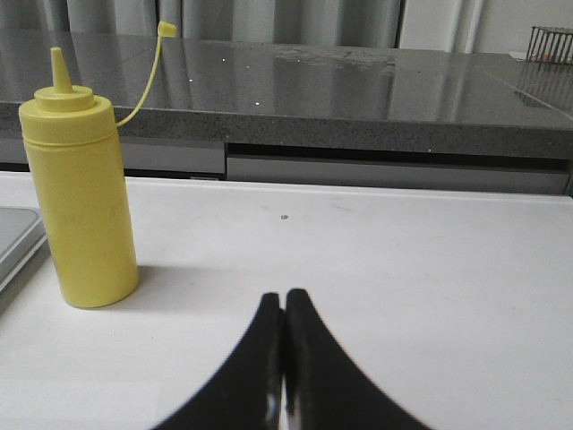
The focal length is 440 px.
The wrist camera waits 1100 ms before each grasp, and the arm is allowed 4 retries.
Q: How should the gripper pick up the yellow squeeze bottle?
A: Grip its body gently, keeping it upright.
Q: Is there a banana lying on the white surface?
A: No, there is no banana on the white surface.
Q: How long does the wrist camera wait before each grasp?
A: 1100 ms
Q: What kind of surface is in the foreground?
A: A plain white, smooth surface.
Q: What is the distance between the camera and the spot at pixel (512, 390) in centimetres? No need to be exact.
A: 31 cm
